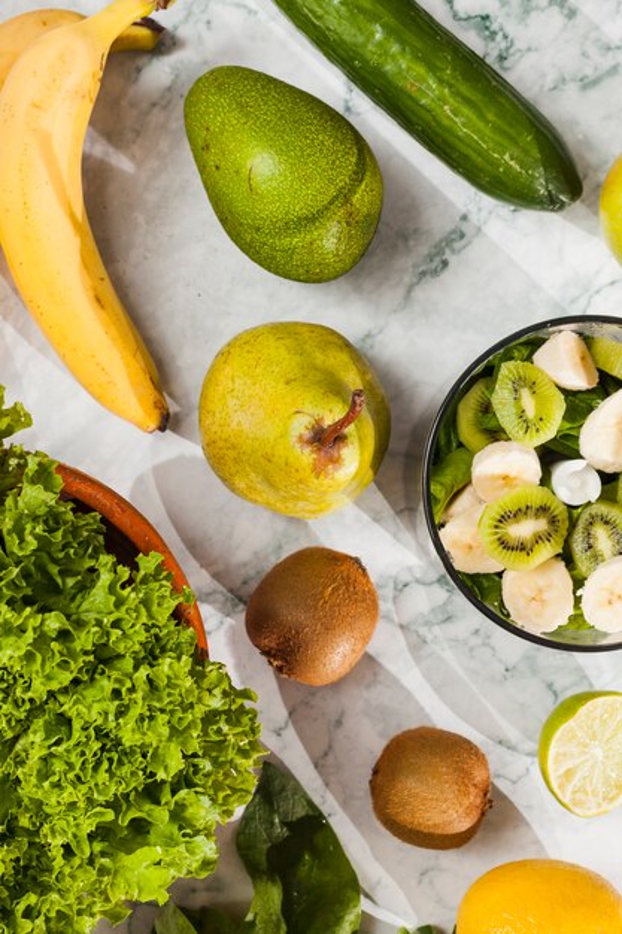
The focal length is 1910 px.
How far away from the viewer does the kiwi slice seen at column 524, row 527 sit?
0.834 meters
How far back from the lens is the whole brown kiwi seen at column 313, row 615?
0.847 meters
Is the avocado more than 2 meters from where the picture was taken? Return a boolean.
false
